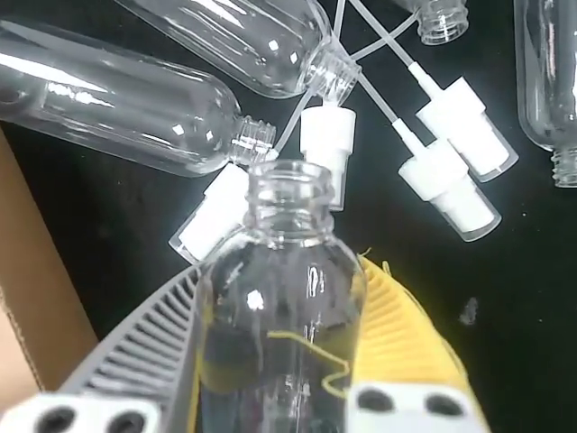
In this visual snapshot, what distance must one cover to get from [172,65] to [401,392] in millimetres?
152

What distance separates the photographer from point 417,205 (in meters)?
0.19

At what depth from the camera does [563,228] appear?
184 millimetres

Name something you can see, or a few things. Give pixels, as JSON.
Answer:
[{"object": "clear open-necked bottle", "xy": [288, 299]}]

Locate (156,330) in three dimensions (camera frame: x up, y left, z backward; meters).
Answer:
(-0.028, 0.028, -0.095)

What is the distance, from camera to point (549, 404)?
17.3cm

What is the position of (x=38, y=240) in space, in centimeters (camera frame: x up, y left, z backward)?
(-1.3, 10.4, -17.9)

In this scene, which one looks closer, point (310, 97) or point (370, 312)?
point (370, 312)

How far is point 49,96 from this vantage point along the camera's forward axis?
16.7cm

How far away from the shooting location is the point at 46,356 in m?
0.15

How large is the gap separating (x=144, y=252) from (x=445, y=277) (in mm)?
137

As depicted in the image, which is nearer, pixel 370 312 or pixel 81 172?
pixel 370 312

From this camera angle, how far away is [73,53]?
0.547ft

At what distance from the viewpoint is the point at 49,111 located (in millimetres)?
170

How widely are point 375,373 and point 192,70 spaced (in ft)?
0.46

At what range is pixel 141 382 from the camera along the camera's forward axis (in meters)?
0.08
